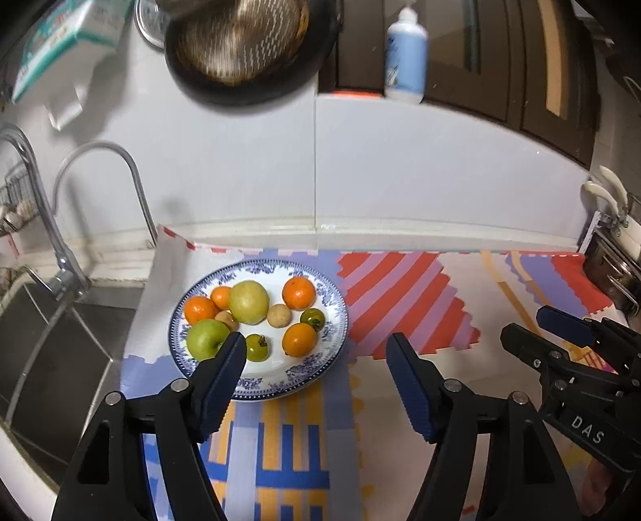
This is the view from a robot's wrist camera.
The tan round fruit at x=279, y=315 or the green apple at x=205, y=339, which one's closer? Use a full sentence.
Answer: Of the two, the green apple at x=205, y=339 and the tan round fruit at x=279, y=315, the one nearest the camera is the green apple.
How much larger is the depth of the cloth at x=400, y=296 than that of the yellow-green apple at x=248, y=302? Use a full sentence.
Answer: The extra depth of the cloth at x=400, y=296 over the yellow-green apple at x=248, y=302 is 6.2 cm.
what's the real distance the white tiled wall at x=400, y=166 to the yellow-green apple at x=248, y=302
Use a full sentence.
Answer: The actual distance between the white tiled wall at x=400, y=166 and the yellow-green apple at x=248, y=302 is close to 28.1 cm.
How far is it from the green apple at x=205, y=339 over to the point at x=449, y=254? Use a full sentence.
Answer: Measured in 3D, the distance from the green apple at x=205, y=339 to the point at x=449, y=254 is 39.7 cm.
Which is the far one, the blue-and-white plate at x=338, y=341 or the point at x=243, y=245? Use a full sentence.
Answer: Measured from the camera, the farther of the blue-and-white plate at x=338, y=341 and the point at x=243, y=245 is the point at x=243, y=245.
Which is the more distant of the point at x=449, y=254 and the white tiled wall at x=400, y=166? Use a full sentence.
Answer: In this photo, of the point at x=449, y=254 and the white tiled wall at x=400, y=166, the more distant one is the point at x=449, y=254.
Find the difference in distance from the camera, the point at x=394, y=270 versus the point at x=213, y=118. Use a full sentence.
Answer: Behind the point at x=213, y=118, at a greater camera distance, sits the point at x=394, y=270, by 9.2 cm.
